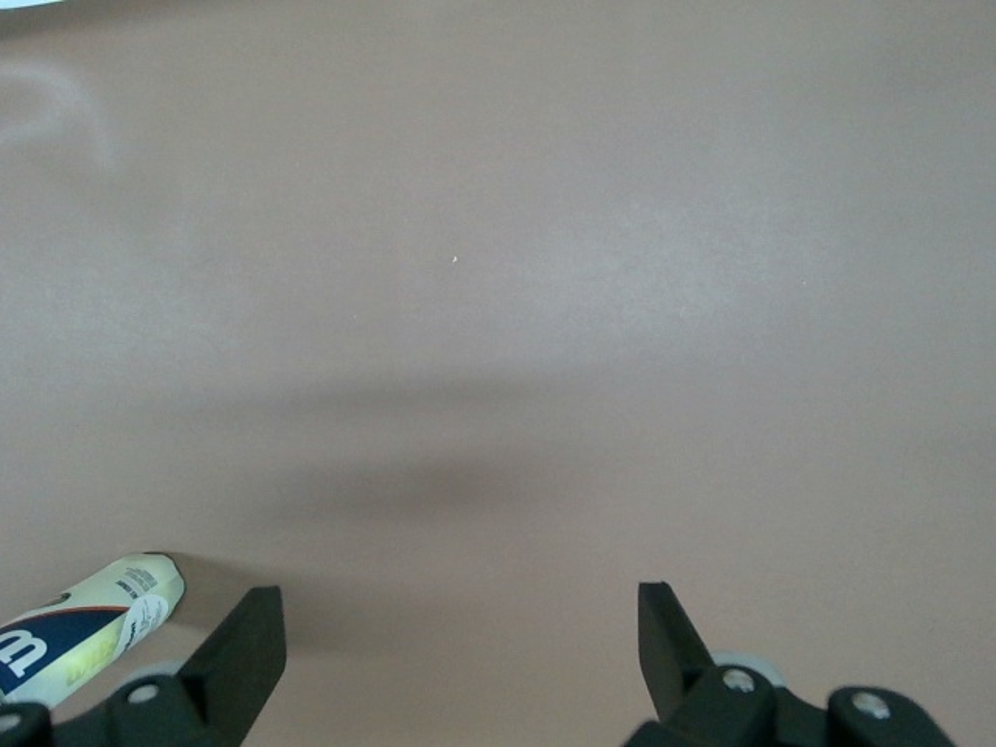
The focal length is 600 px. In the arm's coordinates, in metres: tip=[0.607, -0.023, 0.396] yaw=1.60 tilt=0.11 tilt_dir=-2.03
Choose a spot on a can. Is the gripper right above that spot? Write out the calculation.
Can: pixel (56, 646)
Going straight down, the gripper lands at: (526, 411)
Offset right in the image ≈ -0.332 m
Offset up in the image ≈ -0.147 m
Image right, in the arm's axes = (cos(yaw), sin(yaw)) = (cos(1.60), sin(1.60)) = (-0.029, 1.000)
Image up, in the arm's axes = (-sin(yaw), cos(yaw)) = (-1.000, -0.029)
Move = offset right · image right + offset up · image up = -0.332 · (-0.029, 1.000) + (-0.147) · (-1.000, -0.029) = (0.157, -0.328) m
Target = tip + move = (0.607, -0.023) + (0.157, -0.328) = (0.764, -0.351) m
Distance to move = √(0.157² + (-0.328)²) = 0.364 m
Lined up (within 0.02 m)? 0.364 ≥ 0.02, so no
